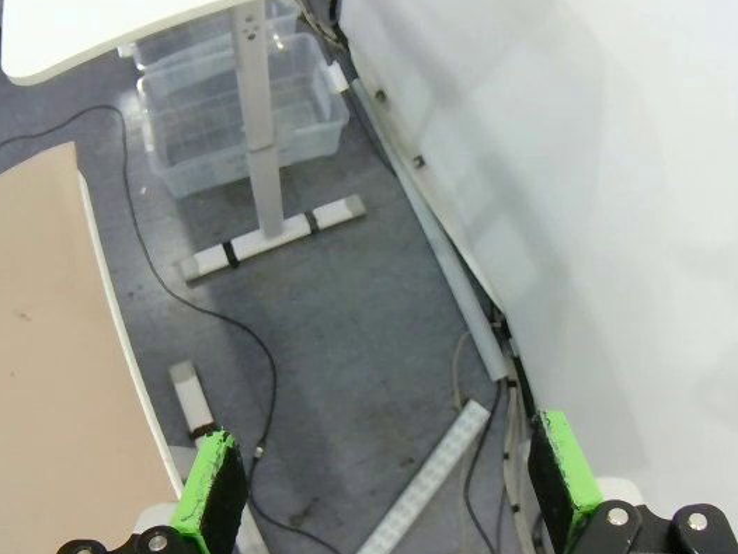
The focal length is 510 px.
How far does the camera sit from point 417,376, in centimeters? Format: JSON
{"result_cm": 123.6}
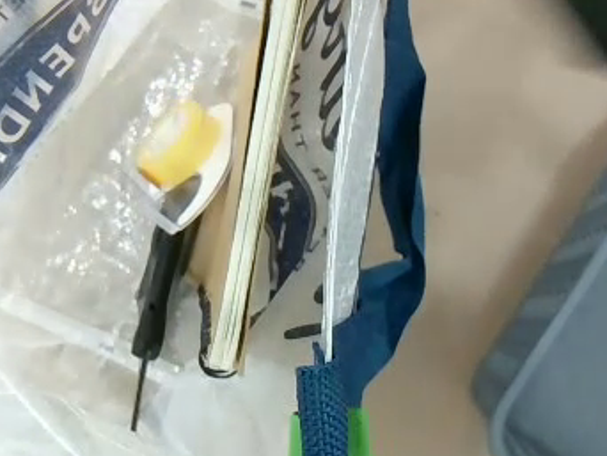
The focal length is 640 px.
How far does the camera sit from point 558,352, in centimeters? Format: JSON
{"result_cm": 35.8}
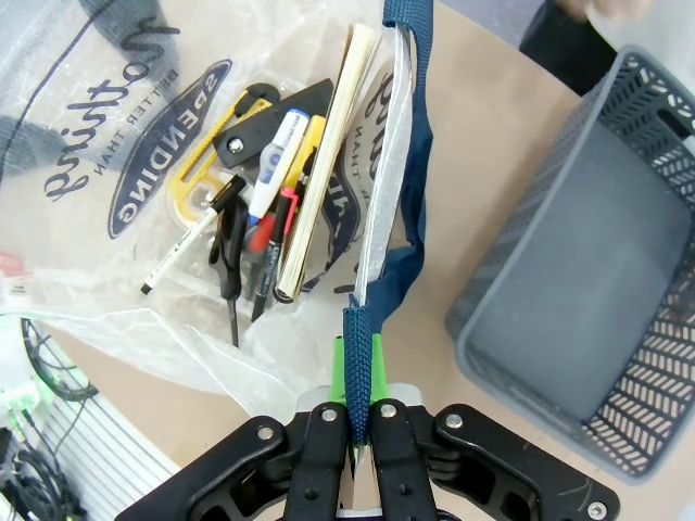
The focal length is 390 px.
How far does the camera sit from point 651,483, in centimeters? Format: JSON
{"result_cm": 34.1}
